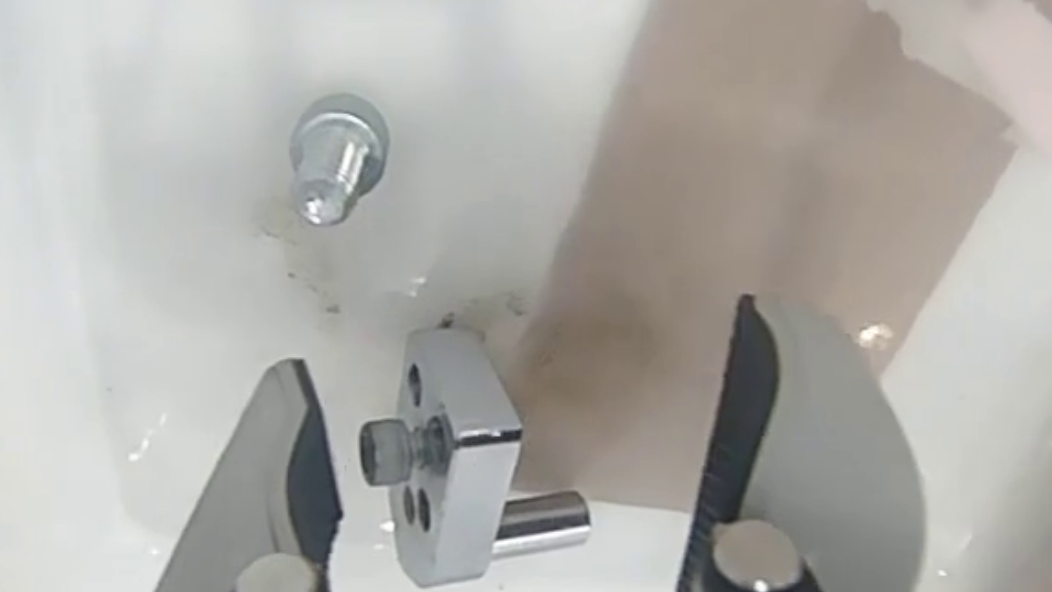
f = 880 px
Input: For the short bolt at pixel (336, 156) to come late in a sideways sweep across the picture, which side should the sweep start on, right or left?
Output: right
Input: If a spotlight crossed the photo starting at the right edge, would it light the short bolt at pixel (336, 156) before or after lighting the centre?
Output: after
